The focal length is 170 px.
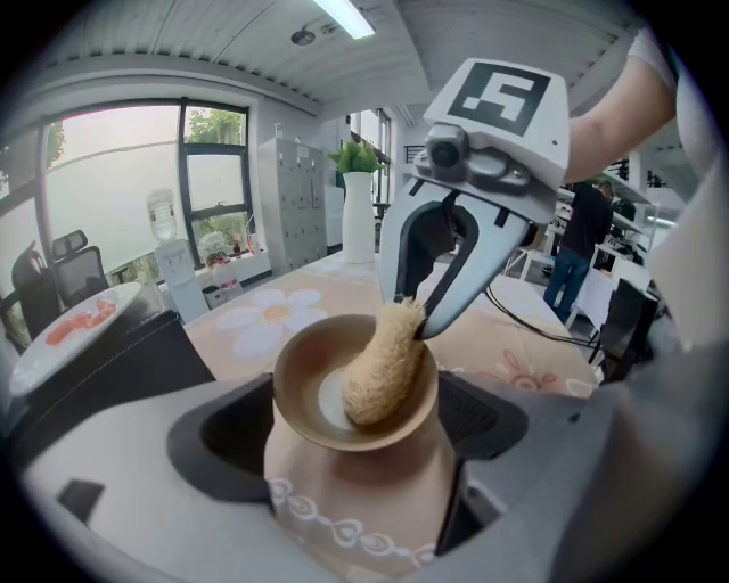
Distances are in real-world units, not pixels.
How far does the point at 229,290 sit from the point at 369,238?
2033mm

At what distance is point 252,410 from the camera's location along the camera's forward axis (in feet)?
0.230

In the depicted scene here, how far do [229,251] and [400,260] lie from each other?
103.63 inches

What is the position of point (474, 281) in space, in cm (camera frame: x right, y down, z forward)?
(7.6, -0.6, 10.2)

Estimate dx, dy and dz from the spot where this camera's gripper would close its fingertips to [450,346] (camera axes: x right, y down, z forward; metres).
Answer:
(0.105, 0.018, 0.086)

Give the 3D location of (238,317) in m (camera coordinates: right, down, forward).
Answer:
(-0.204, 0.045, 0.248)

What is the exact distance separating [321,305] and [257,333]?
110 mm

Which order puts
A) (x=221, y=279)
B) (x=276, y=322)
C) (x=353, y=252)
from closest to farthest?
(x=276, y=322) < (x=353, y=252) < (x=221, y=279)

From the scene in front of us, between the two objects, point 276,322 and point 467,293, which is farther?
point 276,322

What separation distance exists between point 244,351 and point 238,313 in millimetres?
99

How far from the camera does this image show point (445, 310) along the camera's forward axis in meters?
0.108

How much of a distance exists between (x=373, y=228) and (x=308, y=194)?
231.5 centimetres

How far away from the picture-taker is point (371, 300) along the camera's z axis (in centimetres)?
30.6

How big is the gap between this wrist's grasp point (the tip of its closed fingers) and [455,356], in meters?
0.127

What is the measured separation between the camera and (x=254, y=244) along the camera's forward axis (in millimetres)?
2215

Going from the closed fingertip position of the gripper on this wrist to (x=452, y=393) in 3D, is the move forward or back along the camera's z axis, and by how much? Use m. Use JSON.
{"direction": "back", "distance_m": 0.029}

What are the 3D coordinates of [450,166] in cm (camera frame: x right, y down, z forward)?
(6.7, -9.3, 10.4)

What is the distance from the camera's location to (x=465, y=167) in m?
0.100

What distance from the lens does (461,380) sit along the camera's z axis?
0.267 ft

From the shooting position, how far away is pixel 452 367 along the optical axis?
0.548ft

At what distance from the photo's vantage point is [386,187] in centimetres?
543.1

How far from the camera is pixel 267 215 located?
6.808ft

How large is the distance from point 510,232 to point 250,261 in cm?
267.1

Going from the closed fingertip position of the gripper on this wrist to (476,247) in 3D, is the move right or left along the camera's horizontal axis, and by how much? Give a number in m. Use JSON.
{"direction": "right", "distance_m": 0.071}

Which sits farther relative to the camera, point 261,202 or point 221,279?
point 261,202

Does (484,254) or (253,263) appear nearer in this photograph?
(484,254)

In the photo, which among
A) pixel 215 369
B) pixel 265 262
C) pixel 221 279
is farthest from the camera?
pixel 265 262
